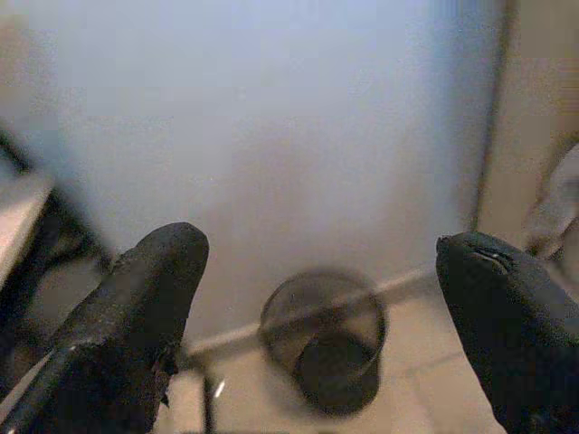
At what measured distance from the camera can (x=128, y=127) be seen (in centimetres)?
51.3

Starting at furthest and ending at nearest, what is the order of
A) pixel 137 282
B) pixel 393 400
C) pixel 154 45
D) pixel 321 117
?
pixel 393 400, pixel 321 117, pixel 154 45, pixel 137 282

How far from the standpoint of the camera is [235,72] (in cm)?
49.4

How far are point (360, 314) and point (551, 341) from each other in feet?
2.69

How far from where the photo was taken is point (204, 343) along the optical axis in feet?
2.95

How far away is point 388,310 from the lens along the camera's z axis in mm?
898

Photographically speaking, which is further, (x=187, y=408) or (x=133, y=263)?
(x=187, y=408)

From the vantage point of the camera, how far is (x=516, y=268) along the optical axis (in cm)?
7.2

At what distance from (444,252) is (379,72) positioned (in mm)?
504

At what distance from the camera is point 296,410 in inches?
32.54

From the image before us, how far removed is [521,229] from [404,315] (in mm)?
335

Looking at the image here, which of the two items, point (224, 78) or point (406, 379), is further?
point (406, 379)

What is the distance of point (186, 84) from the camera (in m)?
0.49

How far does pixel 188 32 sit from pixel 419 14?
1.003ft

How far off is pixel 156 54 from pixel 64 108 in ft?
0.47

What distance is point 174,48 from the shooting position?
18.10 inches

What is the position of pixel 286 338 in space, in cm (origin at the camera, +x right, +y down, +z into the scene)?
(-1.5, 28.5, 85.7)

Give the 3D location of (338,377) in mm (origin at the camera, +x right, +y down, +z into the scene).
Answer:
(100, 350, 797)

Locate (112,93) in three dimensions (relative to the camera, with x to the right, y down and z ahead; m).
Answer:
(-0.235, -0.160, 0.479)

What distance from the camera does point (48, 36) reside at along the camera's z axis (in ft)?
1.39

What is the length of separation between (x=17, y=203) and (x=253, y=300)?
1.724 feet

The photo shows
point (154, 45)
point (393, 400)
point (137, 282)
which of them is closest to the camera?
point (137, 282)

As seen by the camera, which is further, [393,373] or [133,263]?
[393,373]
